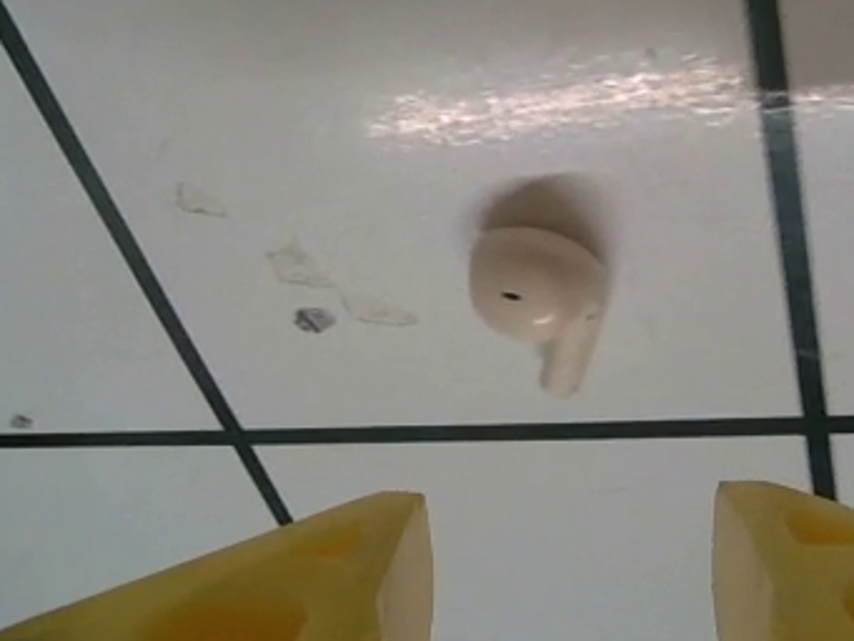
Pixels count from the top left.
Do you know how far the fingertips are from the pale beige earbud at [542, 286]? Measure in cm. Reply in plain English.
Right now, the pale beige earbud at [542, 286] is 4.4 cm from the gripper tips.
